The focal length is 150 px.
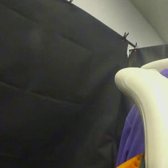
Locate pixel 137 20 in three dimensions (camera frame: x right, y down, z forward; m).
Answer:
(0.765, -1.206, 2.232)

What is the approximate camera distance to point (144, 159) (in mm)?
107

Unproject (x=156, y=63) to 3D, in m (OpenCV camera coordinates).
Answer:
(0.179, -0.061, 0.352)

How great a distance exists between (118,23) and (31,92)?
1.640 m

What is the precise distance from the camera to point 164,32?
2.607 metres

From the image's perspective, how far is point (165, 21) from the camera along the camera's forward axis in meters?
2.309

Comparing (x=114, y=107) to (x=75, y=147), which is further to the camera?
(x=114, y=107)

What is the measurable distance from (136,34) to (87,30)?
144.9 cm

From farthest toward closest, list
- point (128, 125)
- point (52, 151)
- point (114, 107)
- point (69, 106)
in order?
point (114, 107)
point (69, 106)
point (52, 151)
point (128, 125)

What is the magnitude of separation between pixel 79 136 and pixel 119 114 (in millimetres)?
301

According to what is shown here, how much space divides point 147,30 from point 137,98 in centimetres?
275.8

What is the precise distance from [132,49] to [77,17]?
1.890 feet

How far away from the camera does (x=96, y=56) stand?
3.251 feet

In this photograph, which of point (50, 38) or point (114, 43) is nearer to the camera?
point (50, 38)

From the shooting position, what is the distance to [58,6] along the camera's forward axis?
858 mm

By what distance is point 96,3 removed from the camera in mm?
1598

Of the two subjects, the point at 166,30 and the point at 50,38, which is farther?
the point at 166,30

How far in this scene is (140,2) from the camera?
2064 mm

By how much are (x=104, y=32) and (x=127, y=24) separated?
1.159 metres

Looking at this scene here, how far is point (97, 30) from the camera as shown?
3.440 ft

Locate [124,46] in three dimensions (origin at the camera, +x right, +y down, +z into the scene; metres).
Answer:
(0.317, -0.348, 1.208)

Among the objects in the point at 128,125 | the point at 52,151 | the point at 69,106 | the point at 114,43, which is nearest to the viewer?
the point at 128,125

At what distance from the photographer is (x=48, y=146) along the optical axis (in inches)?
26.48
